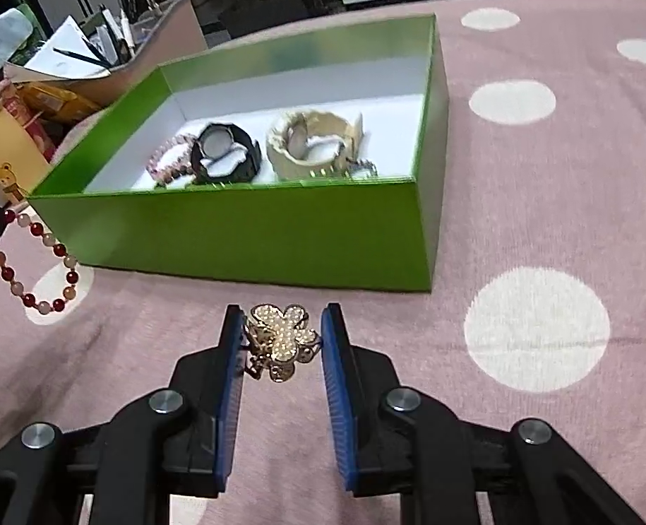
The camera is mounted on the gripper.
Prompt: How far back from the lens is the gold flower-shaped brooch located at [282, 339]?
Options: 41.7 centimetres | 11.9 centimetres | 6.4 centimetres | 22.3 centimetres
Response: 11.9 centimetres

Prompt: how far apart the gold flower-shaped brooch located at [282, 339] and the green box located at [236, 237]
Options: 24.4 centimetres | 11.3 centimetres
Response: 11.3 centimetres

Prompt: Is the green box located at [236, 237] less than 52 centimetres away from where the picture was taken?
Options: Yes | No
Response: Yes

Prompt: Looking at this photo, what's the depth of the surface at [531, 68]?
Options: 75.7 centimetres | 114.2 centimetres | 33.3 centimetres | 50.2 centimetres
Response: 33.3 centimetres

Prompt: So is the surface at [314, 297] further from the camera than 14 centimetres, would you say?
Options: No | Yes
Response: Yes

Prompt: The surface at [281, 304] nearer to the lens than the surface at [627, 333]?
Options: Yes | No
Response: No

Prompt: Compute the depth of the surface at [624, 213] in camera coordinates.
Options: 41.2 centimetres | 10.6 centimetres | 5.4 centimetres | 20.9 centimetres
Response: 20.9 centimetres

